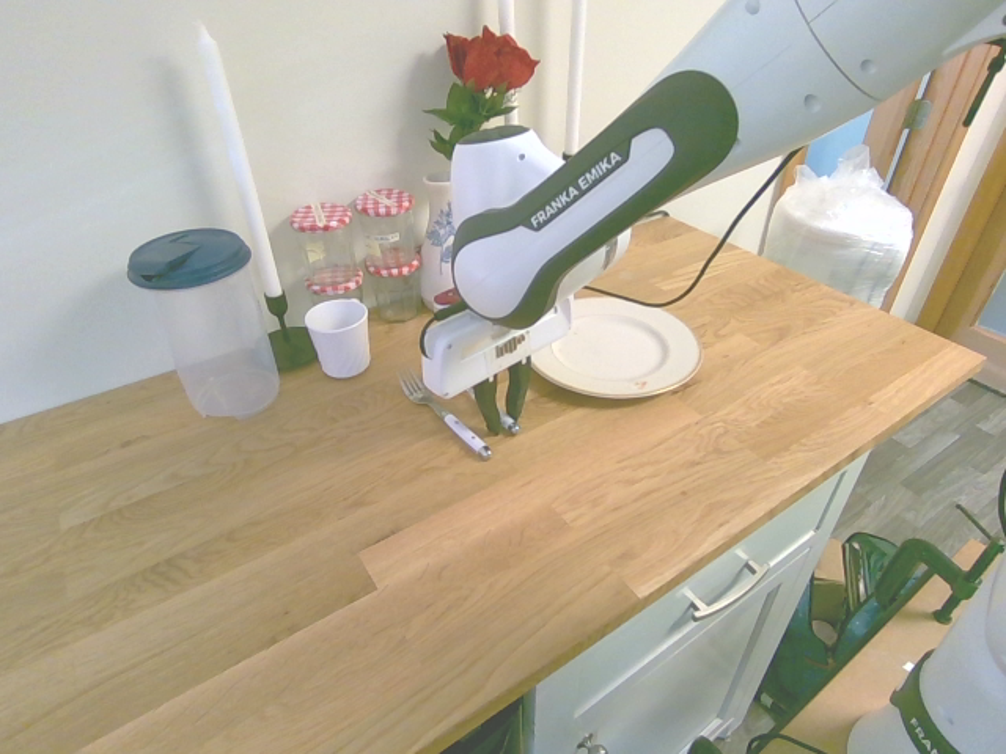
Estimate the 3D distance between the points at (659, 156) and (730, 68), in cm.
5.9
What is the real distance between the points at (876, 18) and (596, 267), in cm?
25.8
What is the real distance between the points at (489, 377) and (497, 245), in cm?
25.2
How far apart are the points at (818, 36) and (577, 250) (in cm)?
18.1
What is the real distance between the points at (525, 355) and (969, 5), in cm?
48.4
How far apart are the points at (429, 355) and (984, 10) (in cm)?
47.8
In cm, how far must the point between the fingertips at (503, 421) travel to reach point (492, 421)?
3.6
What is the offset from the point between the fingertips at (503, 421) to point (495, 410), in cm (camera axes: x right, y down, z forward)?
-0.9, -1.6, -3.9
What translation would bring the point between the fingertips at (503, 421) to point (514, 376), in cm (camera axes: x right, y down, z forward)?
1.3, -5.6, -2.7
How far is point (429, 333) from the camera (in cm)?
61.7
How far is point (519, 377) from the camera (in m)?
0.733
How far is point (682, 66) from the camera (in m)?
0.366
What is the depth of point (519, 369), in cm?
72.6
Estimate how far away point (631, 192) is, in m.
0.395
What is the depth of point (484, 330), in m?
0.646
